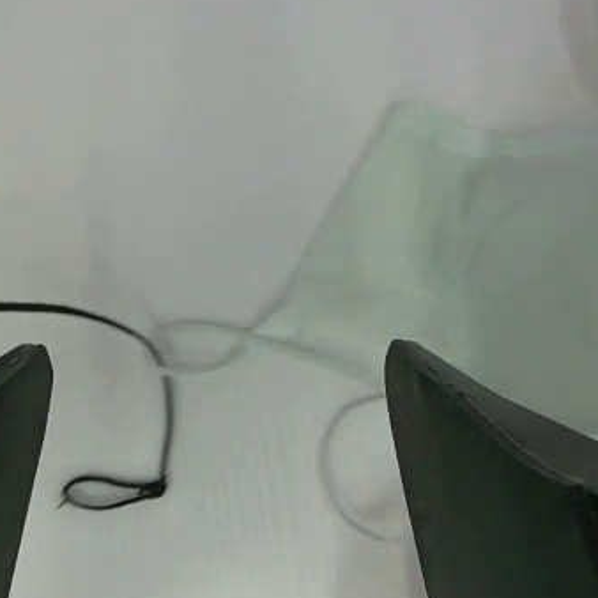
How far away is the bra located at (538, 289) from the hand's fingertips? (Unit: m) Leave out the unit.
0.278
